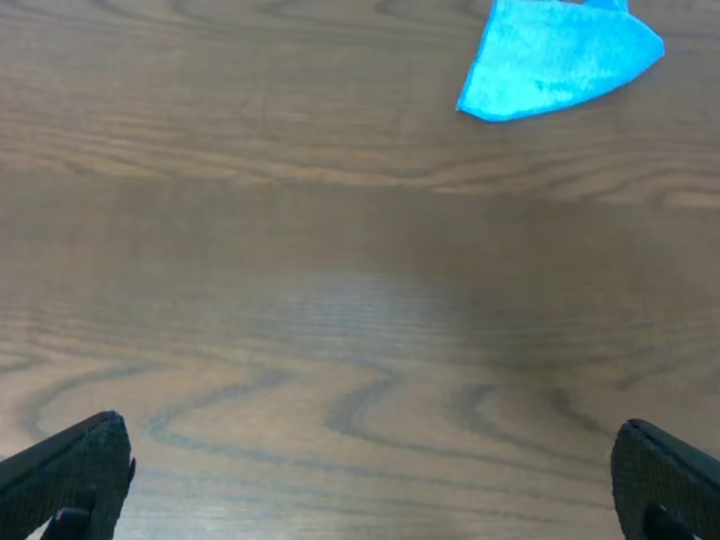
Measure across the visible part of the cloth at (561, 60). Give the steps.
Real size ≈ 18.2 cm
Edges: (476, 60), (656, 60)
Size in the image = 656 − 476 = 180 px
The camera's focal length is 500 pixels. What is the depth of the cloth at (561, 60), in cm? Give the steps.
Distance = focal length × real size / size in the image = 500 × 18.2 / 180 = 50.6 cm
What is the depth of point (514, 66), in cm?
51.5
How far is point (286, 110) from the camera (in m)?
0.51
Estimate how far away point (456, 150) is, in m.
0.49
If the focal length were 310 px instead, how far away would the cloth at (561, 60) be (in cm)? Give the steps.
Distance = focal length × real size / size in the image = 310 × 18.2 / 180 = 31.3 cm
